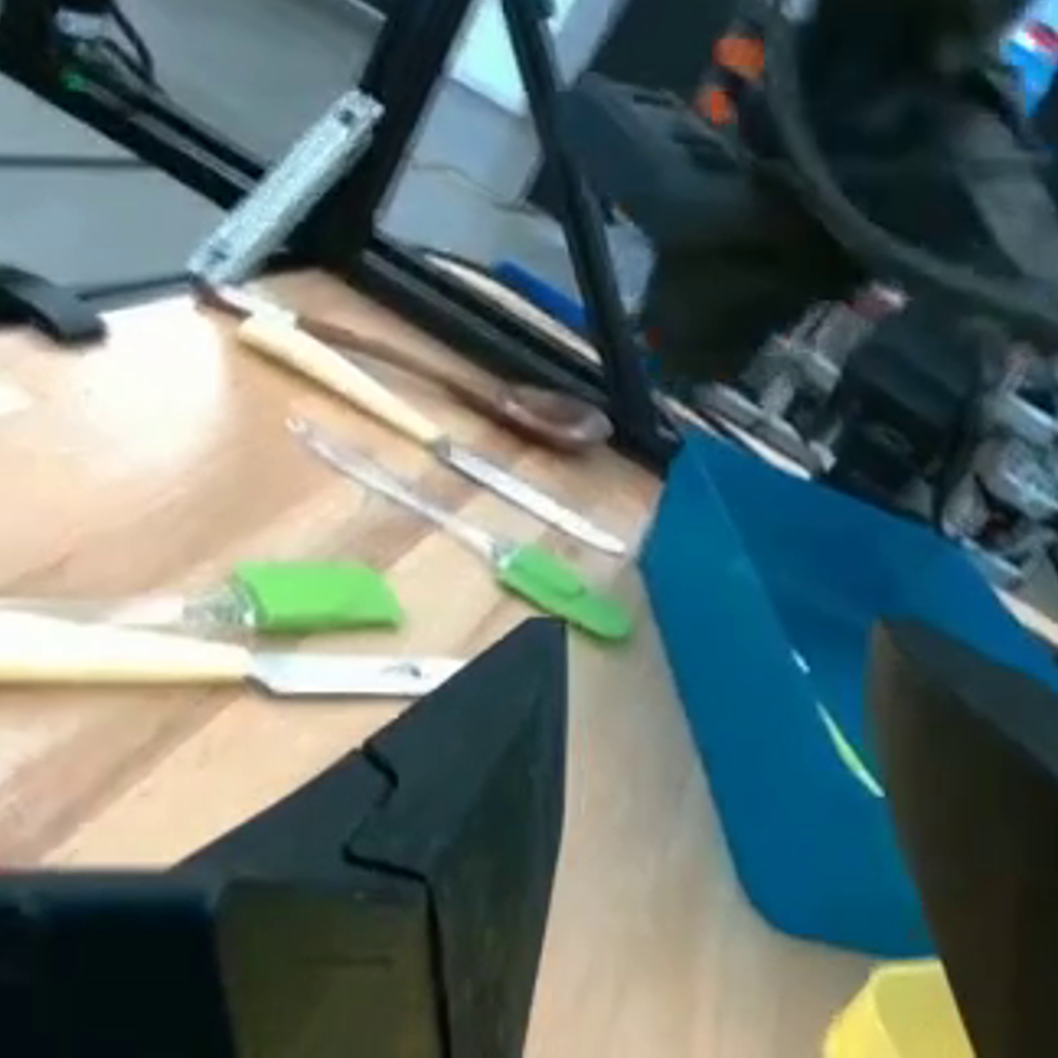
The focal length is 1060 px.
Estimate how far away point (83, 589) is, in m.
0.329
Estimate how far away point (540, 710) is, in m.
0.085
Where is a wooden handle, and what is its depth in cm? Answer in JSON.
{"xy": [269, 334], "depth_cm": 53.2}
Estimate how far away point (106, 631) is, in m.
0.309
